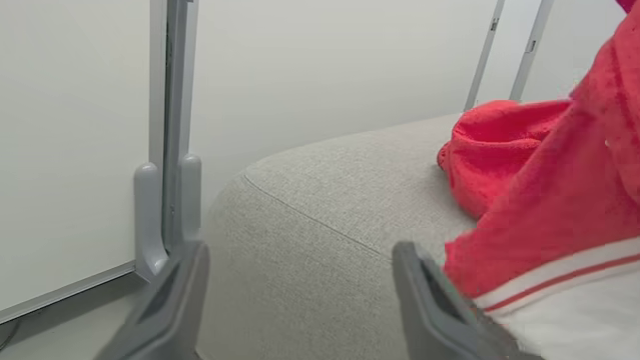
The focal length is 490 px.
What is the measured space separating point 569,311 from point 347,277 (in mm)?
170

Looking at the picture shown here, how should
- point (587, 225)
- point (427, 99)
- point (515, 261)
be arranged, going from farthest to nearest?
point (427, 99) > point (515, 261) > point (587, 225)

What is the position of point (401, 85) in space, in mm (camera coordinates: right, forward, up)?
(193, 1192, 224)

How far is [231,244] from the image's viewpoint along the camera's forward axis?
1.566ft

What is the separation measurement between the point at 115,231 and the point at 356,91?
57.3 cm

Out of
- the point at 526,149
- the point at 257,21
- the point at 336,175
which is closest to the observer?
the point at 526,149

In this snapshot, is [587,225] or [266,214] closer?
[587,225]

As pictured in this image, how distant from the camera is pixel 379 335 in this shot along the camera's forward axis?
367mm

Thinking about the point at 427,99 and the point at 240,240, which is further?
the point at 427,99

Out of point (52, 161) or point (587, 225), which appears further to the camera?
point (52, 161)

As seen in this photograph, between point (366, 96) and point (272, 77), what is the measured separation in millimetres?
303

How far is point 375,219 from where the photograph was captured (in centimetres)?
41.8

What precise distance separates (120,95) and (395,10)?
627 mm

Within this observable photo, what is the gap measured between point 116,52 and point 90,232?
0.248 metres

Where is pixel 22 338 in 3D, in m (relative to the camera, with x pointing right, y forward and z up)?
(-0.424, 0.671, -0.226)

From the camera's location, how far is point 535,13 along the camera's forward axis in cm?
136.1

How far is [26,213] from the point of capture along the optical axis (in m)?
0.594

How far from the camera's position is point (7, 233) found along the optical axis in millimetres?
582

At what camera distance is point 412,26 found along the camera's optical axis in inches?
44.16

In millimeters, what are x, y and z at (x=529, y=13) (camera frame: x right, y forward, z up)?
(571, 1373, 454)

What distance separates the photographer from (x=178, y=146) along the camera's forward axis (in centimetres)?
74.8

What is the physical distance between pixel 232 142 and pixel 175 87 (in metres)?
0.154

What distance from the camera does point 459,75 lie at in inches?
55.75
